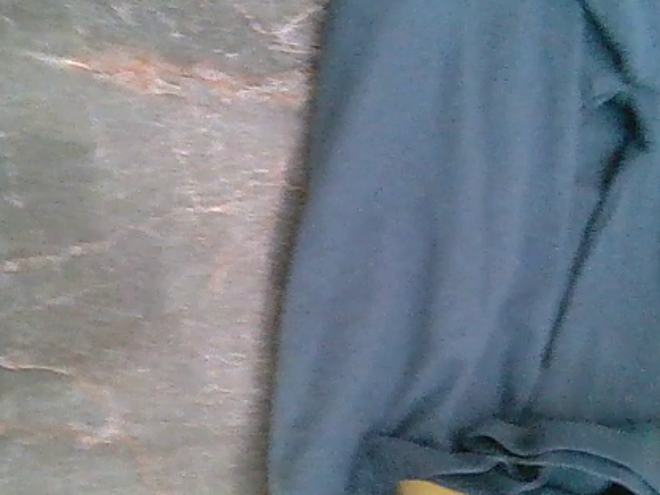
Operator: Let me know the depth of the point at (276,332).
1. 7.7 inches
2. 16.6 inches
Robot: 1
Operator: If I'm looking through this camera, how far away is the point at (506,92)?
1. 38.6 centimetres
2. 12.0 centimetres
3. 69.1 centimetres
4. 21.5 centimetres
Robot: 4
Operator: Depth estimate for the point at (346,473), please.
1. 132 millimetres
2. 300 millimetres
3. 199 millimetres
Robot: 3
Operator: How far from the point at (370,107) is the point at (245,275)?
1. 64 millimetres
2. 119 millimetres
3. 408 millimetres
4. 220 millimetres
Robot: 1
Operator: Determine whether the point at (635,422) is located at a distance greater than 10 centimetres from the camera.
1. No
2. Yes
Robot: 2
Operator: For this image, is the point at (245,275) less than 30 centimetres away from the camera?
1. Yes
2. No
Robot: 1
